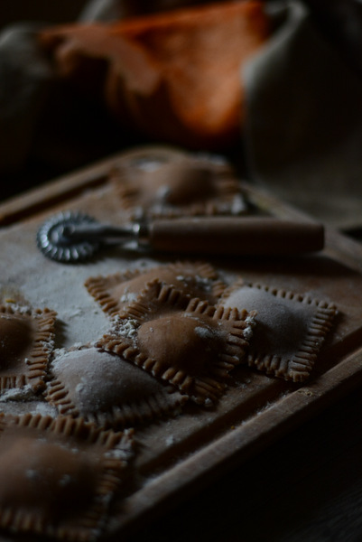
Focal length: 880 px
Weighing the pastry cutting wheel at <178, 236> against the square ravioli at <181, 341> for camera distance, the nearer is the square ravioli.
Weighing the point at <50, 253> against the point at <292, 365> for camera distance, the nearer is the point at <292, 365>.
Weighing the point at <292, 336> against the point at <306, 124> for camera distance, the nearer is the point at <292, 336>.
The Euclidean distance from the point at <50, 253> to the square ravioli at <181, 341> measures 115 mm.
Between the point at <292, 365> and the pastry cutting wheel at <178, 236>, the distance is 107 mm.
